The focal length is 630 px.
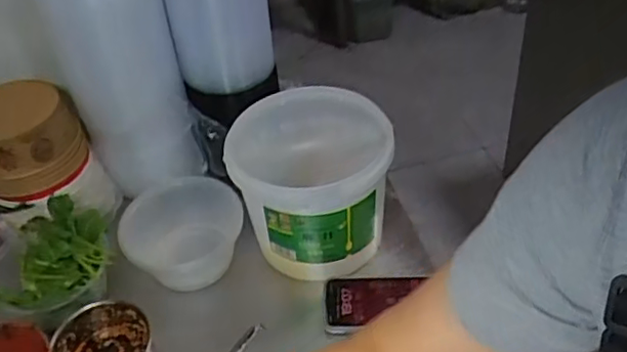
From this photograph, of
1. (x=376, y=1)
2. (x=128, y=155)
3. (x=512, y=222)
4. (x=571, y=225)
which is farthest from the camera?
(x=376, y=1)

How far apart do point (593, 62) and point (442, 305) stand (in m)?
1.532

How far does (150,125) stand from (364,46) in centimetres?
175.0

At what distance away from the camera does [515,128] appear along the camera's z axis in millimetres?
1757

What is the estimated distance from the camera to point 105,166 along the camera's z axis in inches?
39.74

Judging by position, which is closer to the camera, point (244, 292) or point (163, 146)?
point (244, 292)

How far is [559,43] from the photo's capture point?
65.37 inches

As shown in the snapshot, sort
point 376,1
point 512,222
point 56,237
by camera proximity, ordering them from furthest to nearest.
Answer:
point 376,1 → point 56,237 → point 512,222

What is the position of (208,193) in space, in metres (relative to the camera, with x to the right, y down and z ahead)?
(-0.154, 0.026, 0.926)

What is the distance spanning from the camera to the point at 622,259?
270mm

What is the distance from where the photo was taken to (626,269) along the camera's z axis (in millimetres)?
271

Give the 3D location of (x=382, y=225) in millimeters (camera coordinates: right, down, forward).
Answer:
(97, 70, 891)

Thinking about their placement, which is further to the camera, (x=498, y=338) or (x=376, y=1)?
(x=376, y=1)

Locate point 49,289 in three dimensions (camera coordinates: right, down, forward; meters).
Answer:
(-0.359, 0.154, 0.863)

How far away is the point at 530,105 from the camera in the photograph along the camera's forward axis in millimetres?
1731

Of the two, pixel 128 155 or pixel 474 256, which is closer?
pixel 474 256

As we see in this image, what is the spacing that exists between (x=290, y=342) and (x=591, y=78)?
4.237 feet

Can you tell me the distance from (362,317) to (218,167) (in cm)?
37.2

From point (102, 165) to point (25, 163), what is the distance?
12.7 cm

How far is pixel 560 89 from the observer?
1731 millimetres

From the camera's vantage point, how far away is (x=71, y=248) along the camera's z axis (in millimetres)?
865

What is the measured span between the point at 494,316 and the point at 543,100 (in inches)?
60.19

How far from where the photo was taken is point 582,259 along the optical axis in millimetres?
281
